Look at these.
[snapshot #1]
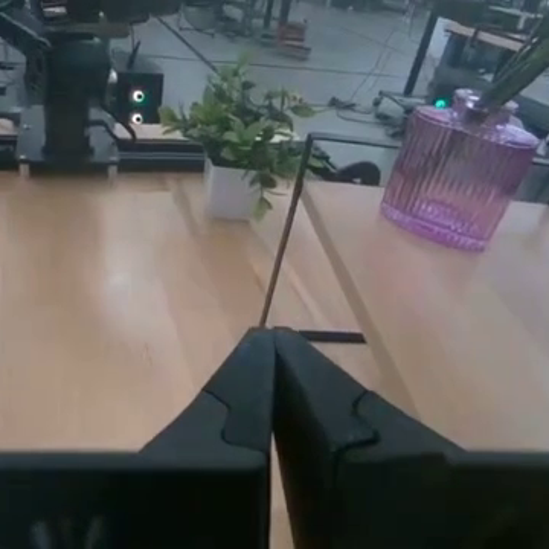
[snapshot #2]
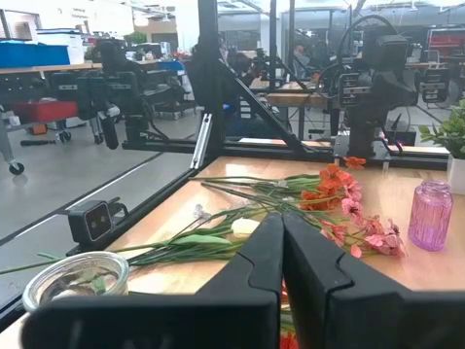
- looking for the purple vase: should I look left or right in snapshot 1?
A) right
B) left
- A
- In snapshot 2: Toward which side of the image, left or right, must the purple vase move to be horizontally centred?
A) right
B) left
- B
